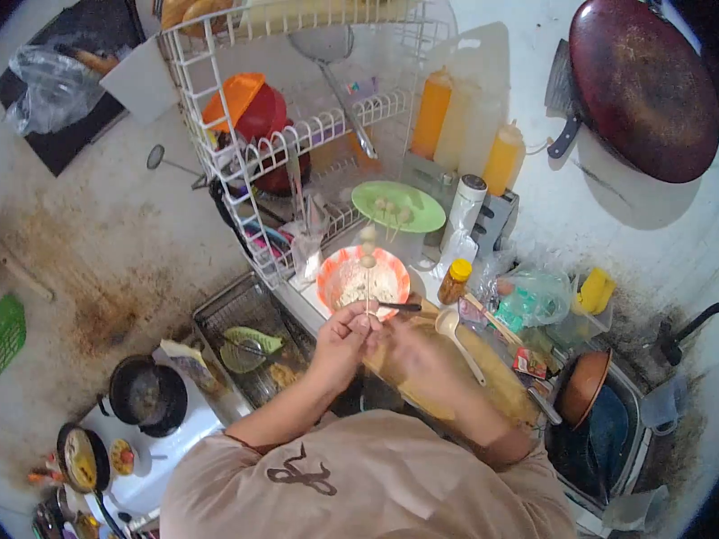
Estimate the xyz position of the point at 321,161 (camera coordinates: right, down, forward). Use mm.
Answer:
(-106, -310, 744)

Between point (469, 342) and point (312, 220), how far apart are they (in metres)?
0.44

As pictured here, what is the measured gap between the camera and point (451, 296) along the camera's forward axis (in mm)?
574

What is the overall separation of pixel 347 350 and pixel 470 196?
0.40 meters

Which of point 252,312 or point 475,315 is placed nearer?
point 475,315

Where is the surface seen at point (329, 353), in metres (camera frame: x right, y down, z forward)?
(-0.035, 0.099, 0.316)

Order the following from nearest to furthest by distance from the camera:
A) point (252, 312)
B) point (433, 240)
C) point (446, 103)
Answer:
point (446, 103), point (433, 240), point (252, 312)

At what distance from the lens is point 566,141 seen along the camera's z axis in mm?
380

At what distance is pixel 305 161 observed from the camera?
2.113 feet

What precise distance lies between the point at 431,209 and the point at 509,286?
0.855 feet

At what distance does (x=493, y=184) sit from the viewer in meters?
0.56

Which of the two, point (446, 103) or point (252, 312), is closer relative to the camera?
point (446, 103)

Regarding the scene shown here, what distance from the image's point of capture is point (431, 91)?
50.4 centimetres

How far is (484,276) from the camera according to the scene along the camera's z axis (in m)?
0.61

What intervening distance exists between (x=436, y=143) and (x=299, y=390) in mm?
591

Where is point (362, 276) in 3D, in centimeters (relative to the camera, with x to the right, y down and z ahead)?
(0.8, 1.6, 62.8)

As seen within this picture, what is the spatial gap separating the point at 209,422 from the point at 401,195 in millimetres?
724

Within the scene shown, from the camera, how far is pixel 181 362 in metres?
0.55

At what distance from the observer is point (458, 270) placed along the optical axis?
52.2 cm

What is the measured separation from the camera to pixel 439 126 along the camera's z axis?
1.831 ft

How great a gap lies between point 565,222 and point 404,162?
439 mm

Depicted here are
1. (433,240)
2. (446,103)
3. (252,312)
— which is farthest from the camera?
(252,312)
